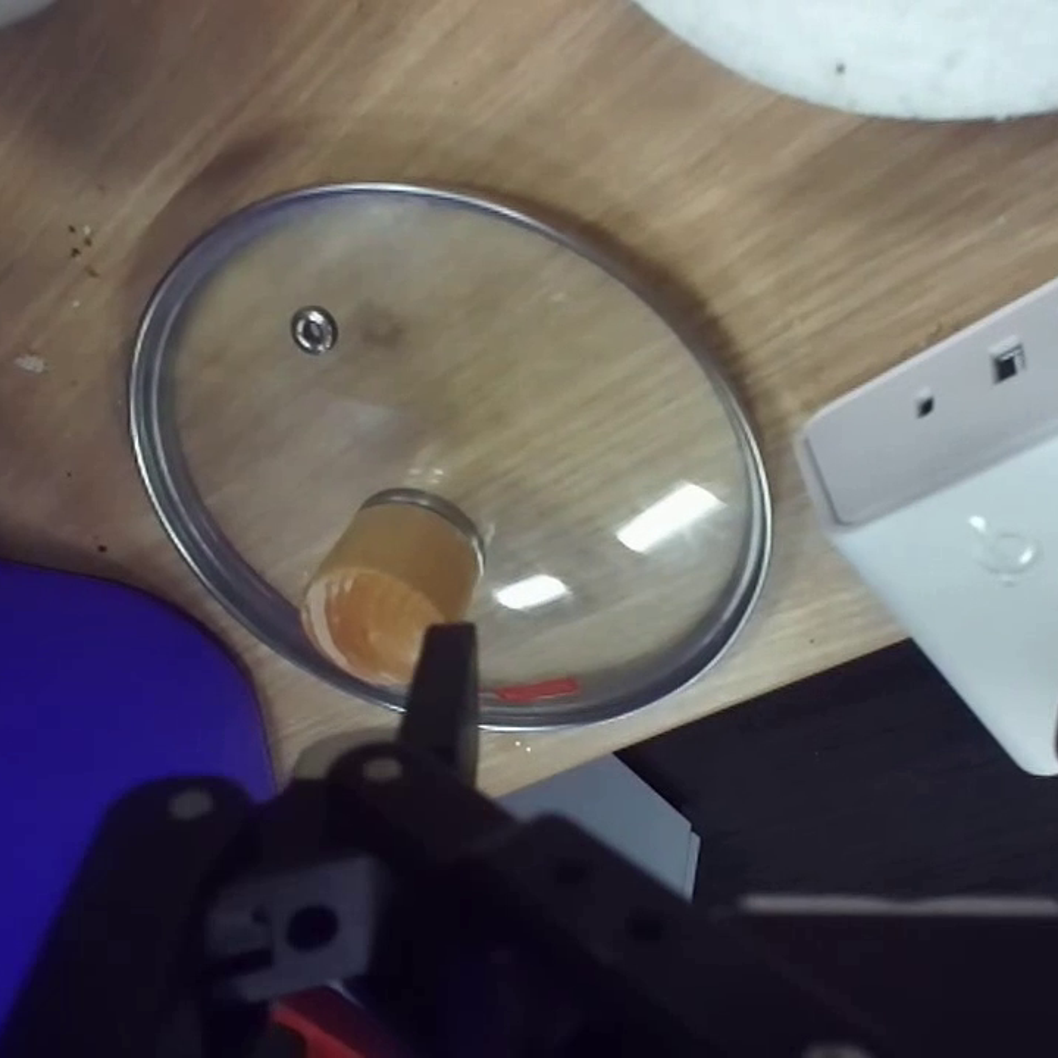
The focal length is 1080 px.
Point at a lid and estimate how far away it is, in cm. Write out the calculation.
Pixel: (443, 435)
Opposite edges: (130, 389), (771, 521)
Span in the image = sqrt((771 - 130)^2 + (521 - 389)^2) = 654 px
Physical span ≈ 16.6 cm
Distance = focal length * physical span / span in the image = 1080 * 16.6 / 654 = 27.4 cm
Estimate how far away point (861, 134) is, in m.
0.206
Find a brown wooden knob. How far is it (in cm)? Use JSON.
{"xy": [397, 575], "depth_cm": 23.3}
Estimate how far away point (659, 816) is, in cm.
155.8
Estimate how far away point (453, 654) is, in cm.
14.4
